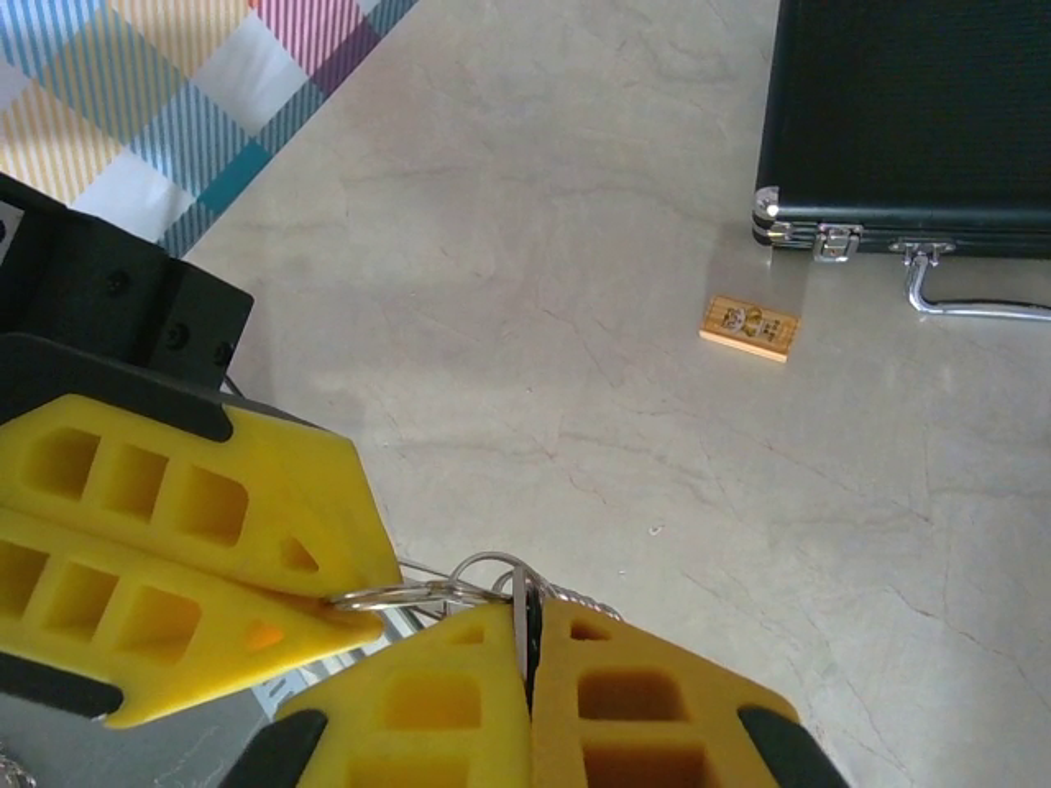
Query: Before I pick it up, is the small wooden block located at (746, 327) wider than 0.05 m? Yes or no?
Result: no
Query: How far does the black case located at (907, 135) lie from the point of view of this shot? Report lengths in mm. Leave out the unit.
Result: 384
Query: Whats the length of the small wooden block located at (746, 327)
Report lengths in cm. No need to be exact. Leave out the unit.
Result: 6
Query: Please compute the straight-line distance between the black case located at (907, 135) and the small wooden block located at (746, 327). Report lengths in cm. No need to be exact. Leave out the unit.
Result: 15
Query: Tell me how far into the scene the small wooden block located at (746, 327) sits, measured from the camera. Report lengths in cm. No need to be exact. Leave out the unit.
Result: 43
